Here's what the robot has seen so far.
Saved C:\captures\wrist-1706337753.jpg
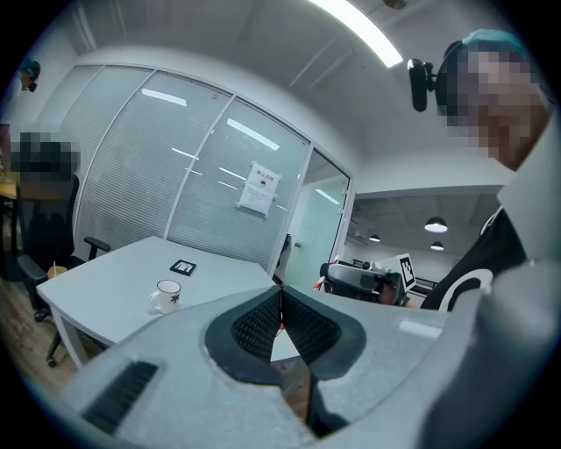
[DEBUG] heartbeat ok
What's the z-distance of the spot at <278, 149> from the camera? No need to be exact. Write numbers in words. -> one hundred thirty-nine centimetres
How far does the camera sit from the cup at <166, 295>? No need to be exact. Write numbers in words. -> twenty-eight centimetres
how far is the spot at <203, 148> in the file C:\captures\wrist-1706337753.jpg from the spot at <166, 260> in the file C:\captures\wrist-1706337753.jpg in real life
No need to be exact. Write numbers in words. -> one hundred one centimetres
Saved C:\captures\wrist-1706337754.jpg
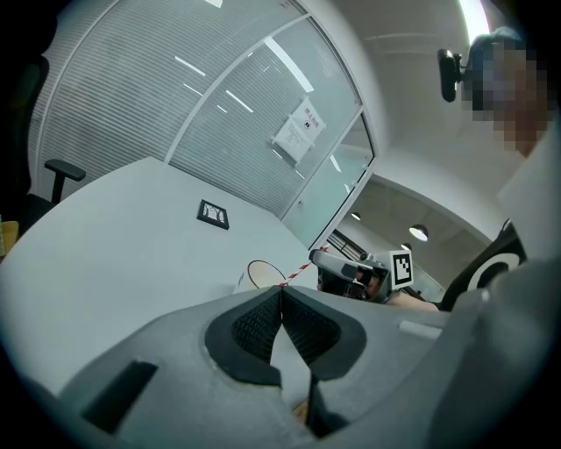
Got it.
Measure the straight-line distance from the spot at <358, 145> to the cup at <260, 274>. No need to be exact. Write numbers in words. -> two hundred nine centimetres
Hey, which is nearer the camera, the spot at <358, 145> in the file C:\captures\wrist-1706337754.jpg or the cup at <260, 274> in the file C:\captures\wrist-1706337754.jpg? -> the cup at <260, 274> in the file C:\captures\wrist-1706337754.jpg
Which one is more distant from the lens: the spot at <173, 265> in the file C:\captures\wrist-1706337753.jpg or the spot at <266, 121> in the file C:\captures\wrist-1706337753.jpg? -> the spot at <266, 121> in the file C:\captures\wrist-1706337753.jpg
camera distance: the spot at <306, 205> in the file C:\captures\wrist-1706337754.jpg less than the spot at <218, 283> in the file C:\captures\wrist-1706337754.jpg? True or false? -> false
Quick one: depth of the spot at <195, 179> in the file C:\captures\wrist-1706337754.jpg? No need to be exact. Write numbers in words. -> seventy-one centimetres
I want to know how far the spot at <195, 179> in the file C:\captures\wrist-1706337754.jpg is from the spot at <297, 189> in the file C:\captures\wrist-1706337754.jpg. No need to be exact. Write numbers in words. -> ninety-one centimetres
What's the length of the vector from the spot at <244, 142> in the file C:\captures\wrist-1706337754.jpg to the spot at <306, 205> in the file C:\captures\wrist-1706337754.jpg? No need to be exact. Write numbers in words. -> one hundred forty-nine centimetres
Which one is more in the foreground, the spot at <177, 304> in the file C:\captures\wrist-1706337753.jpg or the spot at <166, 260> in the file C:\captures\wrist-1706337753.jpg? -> the spot at <177, 304> in the file C:\captures\wrist-1706337753.jpg
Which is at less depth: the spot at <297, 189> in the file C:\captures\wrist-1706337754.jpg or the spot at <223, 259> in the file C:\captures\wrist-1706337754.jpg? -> the spot at <223, 259> in the file C:\captures\wrist-1706337754.jpg
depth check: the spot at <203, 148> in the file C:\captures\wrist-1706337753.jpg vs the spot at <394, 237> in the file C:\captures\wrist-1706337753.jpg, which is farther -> the spot at <394, 237> in the file C:\captures\wrist-1706337753.jpg
